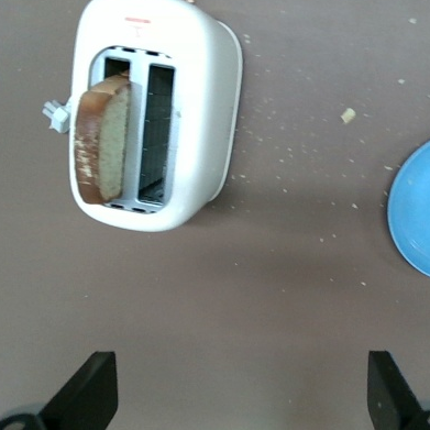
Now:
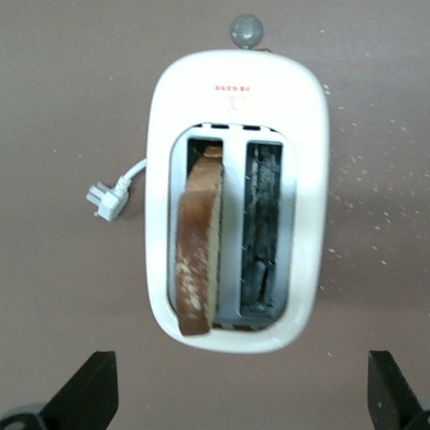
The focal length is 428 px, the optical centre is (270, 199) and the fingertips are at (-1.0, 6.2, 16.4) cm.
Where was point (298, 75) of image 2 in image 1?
[189, 14]
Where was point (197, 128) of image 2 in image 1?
[111, 49]
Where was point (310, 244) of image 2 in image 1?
[193, 148]
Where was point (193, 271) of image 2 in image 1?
[86, 147]
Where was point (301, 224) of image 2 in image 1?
[186, 132]
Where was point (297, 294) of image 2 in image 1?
[180, 186]
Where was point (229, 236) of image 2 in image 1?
[132, 138]
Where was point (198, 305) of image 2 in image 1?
[89, 173]
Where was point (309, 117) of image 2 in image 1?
[195, 48]
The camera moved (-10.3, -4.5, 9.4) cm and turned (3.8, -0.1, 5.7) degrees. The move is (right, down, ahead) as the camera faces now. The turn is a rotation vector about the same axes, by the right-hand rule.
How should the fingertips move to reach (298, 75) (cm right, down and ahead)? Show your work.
Same point in image 1: (189, 14)
Lens distortion: small
Without the rotation = (189, 14) rotated by (-3.8, 0.1, -5.7) degrees = (176, 55)
Parallax in x = 176 - 298 = -122 px
Pixels from centre = 176 - 270 = -94 px
Depth = (focal length × move right - pixels from centre × move ahead) / parallax = (428 × (-10.3) - (-94) × 9.4) / (-122) = (-4408.4 - (-883.6)) / (-122) = -3524.8 / (-122) = 28.9 cm
Right of the camera = (x - centre x) × depth / focal length = (298 - 270) × 28.9 / 428 = 1.9 cm
Down from the camera = (y - centre y) × depth / focal length = (75 - 199) × 28.9 / 428 = -8.4 cm
From the fingertips = (right, down, depth) - fingertips = (1.9, -8.4, 28.9) - (-1.0, 6.2, 16.4) = (2.9, -14.6, 12.5) cm
If I closed now, would that point be between the fingertips? no
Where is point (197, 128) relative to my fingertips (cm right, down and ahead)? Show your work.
Same point in image 1: (111, 49)
Lens distortion: small
Without the rotation = (111, 49) rotated by (-3.8, 0.1, -5.7) degrees = (102, 96)
Parallax in x = 102 - 197 = -95 px
Pixels from centre = 102 - 270 = -168 px
Depth = (focal length × move right - pixels from centre × move ahead) / parallax = (428 × (-10.3) - (-168) × 9.4) / (-95) = (-4408.4 - (-1579.2)) / (-95) = -2829.2 / (-95) = 29.8 cm
Right of the camera = (x - centre x) × depth / focal length = (197 - 270) × 29.8 / 428 = -5.1 cm
Down from the camera = (y - centre y) × depth / focal length = (128 - 199) × 29.8 / 428 = -4.9 cm
From the fingertips = (right, down, depth) - fingertips = (-5.1, -4.9, 29.8) - (-1.0, 6.2, 16.4) = (-4.1, -11.1, 13.4) cm
If I closed now, would that point be between the fingertips? no
